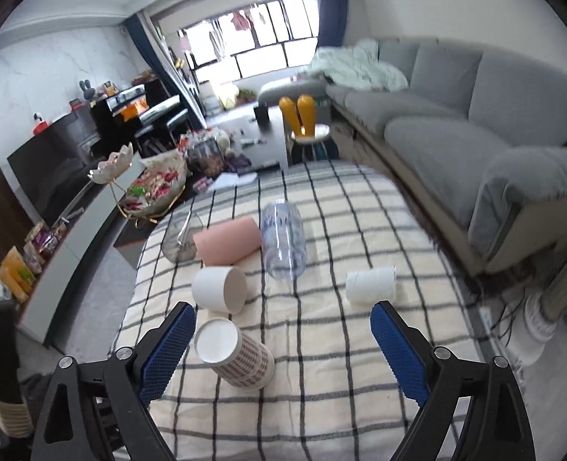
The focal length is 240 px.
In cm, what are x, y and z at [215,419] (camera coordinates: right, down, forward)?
(-8.5, 23.4, 21.6)

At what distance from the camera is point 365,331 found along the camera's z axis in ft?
0.88

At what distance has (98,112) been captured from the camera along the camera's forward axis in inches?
64.33

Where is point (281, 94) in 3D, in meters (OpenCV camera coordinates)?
(-0.017, -1.440, 2.214)

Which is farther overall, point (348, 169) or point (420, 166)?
point (420, 166)

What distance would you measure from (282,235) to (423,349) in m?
0.29

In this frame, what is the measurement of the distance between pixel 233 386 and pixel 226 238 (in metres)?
0.23

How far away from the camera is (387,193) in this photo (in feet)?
1.48

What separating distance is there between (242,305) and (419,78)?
75.49 inches

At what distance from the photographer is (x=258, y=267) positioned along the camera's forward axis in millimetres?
392

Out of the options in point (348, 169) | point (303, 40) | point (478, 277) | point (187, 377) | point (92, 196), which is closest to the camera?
point (187, 377)

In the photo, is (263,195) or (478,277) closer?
(263,195)

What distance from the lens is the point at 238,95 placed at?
408.9cm

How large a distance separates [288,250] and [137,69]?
155.20 inches

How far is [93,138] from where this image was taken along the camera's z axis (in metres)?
1.73

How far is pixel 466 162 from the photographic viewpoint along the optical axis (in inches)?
23.12

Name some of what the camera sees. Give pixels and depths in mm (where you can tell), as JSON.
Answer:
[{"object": "clear plastic jar", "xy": [283, 244]}, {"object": "small white paper cup", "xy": [212, 289], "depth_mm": 300}, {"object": "glass", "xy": [180, 242]}, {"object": "grey sofa", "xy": [471, 137], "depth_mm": 717}, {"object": "pink cup", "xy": [228, 244], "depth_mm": 374}]

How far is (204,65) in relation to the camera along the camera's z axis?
139.97 inches
